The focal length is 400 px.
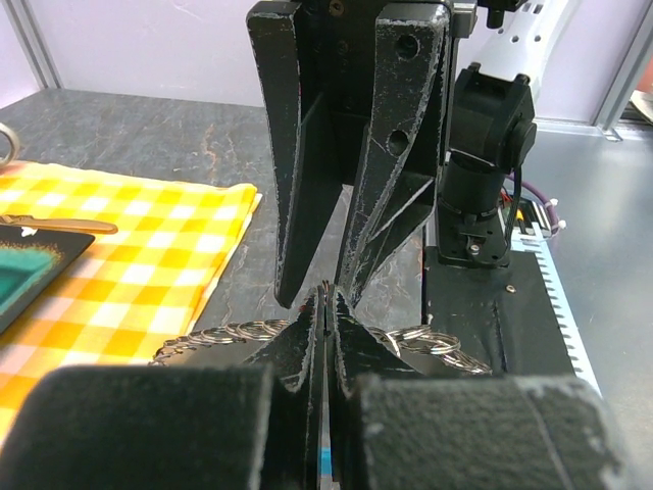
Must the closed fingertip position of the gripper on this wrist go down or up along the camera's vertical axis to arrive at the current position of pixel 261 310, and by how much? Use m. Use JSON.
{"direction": "down", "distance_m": 0.038}

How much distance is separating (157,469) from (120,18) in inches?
33.34

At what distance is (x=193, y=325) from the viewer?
1.088 feet

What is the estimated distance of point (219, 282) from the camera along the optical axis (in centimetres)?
37.3

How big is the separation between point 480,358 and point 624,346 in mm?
127

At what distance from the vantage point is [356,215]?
0.16 meters

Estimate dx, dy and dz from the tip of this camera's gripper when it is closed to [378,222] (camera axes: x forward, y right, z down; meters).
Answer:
(0.020, 0.021, -0.029)

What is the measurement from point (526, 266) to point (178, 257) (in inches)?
13.53

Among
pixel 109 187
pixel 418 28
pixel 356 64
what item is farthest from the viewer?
pixel 109 187

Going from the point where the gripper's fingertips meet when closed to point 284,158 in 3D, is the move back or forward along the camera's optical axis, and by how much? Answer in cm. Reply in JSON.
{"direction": "forward", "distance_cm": 2.0}

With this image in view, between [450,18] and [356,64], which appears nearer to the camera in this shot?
[450,18]

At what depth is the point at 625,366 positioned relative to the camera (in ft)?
1.03

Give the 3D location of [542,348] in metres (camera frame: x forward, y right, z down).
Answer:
(0.322, 0.170, 0.083)

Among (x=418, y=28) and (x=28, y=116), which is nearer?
(x=418, y=28)

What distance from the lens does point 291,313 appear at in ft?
1.14

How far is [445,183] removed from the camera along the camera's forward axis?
439mm

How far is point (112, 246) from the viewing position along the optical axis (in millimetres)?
399

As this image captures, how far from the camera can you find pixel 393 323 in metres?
0.34

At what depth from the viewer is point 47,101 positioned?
688mm

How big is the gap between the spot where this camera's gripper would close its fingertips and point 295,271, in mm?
40

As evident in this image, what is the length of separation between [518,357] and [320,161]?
238 millimetres

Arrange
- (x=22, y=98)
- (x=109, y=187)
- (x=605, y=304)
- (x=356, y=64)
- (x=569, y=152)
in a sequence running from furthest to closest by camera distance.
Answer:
(x=22, y=98)
(x=569, y=152)
(x=109, y=187)
(x=605, y=304)
(x=356, y=64)

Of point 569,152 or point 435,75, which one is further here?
point 569,152

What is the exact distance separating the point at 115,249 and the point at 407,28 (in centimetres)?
36.9

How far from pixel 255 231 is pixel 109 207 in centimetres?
17.3

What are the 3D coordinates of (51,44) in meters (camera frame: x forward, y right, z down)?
(0.730, -0.518, -0.372)

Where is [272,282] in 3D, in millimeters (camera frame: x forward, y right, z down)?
(376, -56, 34)
